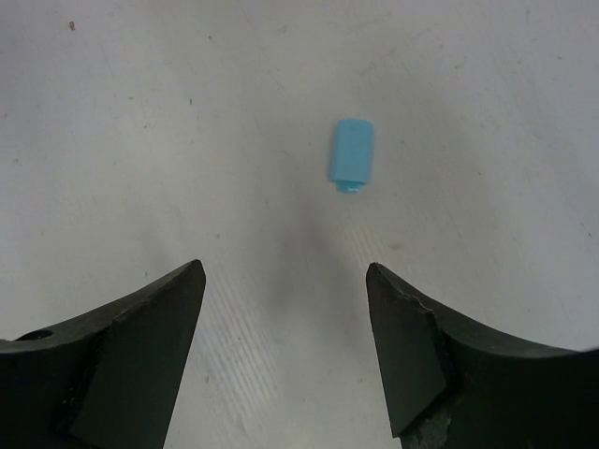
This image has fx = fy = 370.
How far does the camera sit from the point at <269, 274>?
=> 24.2 cm
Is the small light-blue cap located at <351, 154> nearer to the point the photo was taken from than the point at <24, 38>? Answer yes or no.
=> Yes
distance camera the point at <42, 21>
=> 26.1 cm
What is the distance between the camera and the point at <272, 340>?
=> 23.9 cm
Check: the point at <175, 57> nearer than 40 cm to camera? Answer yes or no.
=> Yes
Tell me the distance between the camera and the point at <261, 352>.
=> 23.9 cm
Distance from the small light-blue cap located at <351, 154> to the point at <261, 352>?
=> 13.9 cm
